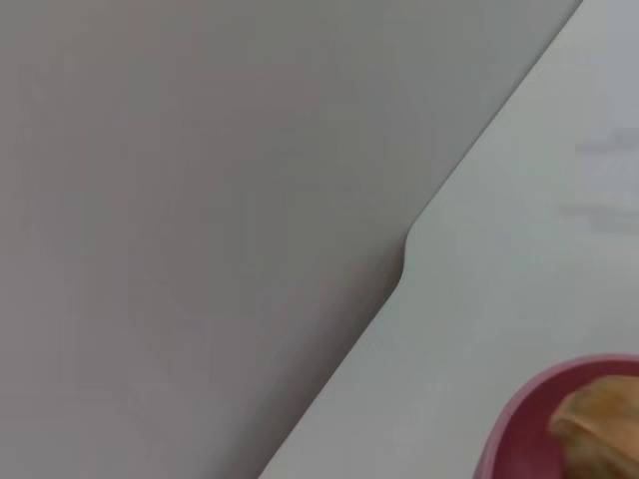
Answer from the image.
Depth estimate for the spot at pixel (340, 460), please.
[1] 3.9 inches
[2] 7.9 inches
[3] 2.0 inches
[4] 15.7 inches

4

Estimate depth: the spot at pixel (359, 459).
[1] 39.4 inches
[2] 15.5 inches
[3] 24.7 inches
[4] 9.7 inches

2

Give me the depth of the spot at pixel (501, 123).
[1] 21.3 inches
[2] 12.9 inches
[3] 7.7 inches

1

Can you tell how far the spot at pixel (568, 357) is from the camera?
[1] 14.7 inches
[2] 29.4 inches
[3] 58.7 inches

1

